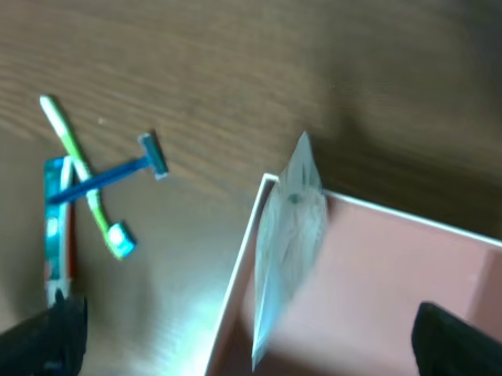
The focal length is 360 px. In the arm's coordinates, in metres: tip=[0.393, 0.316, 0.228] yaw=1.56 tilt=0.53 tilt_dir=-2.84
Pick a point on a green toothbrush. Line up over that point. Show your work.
Green toothbrush: pixel (121, 243)
Where the gripper would land: (295, 255)
Offset right in the picture ≈ -0.166 m
Offset up in the picture ≈ 0.008 m
Picture right, in the arm's axes = (cos(yaw), sin(yaw)) = (cos(1.56), sin(1.56)) = (0.011, 1.000)
Picture up, in the arm's axes = (-sin(yaw), cos(yaw)) = (-1.000, 0.011)
Move = offset right × picture right + offset up × picture up = -0.166 × (0.011, 1.000) + 0.008 × (-1.000, 0.011) = (-0.010, -0.166) m
Goal = tip + move = (0.393, 0.316) + (-0.010, -0.166) = (0.383, 0.150) m
Distance to move = √((-0.010)² + (-0.166)²) = 0.166 m
Already lined up (within 0.02 m)? 0.166 ≥ 0.02, so no
